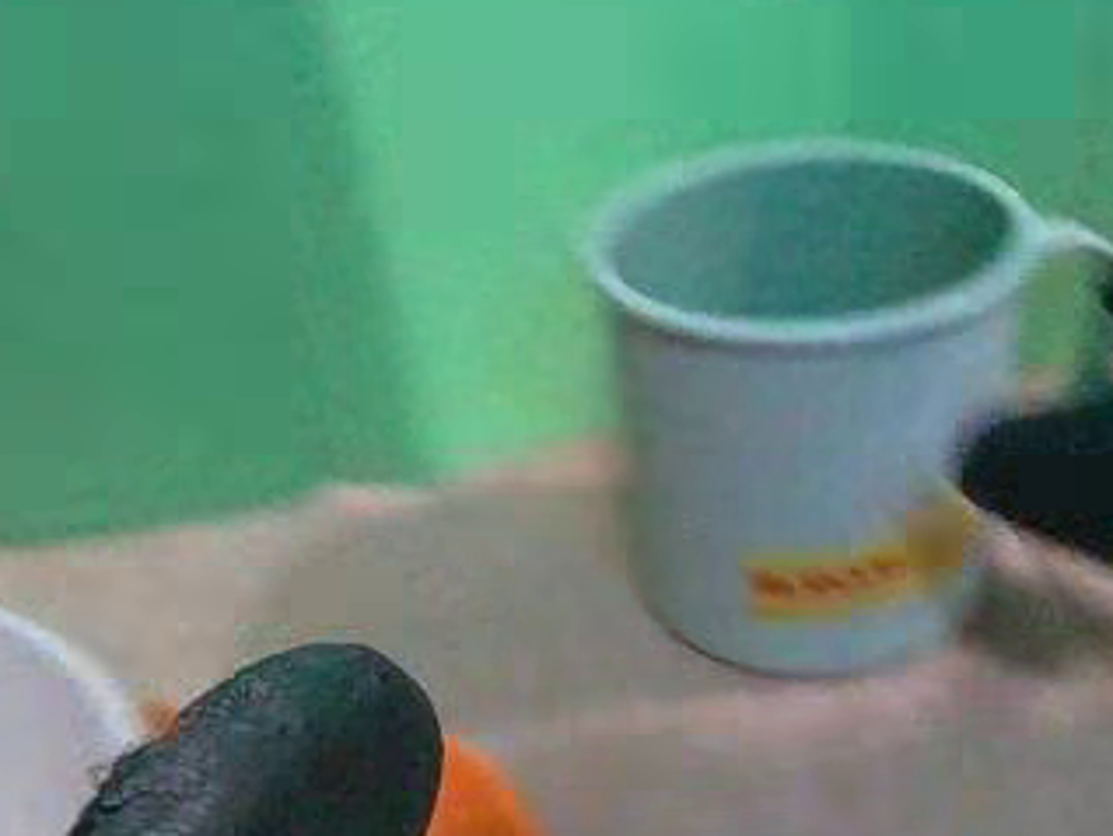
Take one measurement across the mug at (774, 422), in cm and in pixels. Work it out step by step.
True span ≈ 11.0 cm
Edges: (682, 637), (894, 145)
Apparent span = sqrt((894 - 682)^2 + (637 - 145)^2) = 536 px
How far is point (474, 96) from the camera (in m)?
0.29
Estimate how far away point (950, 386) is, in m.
0.25
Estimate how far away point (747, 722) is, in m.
0.28
